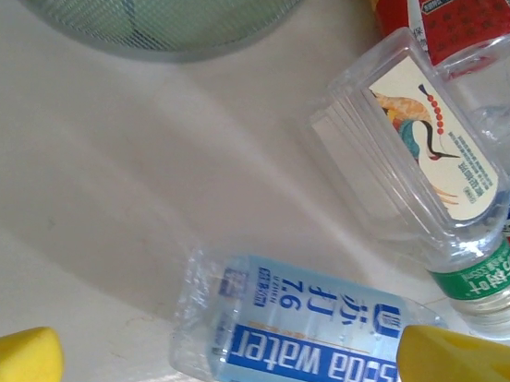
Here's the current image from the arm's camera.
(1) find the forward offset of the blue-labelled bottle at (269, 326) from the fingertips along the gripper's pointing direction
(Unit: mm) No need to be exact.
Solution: about 43 mm
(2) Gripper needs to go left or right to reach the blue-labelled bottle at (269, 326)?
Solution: right
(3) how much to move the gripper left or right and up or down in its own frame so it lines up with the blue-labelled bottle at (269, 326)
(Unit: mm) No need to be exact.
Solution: 17 mm right; 33 mm down
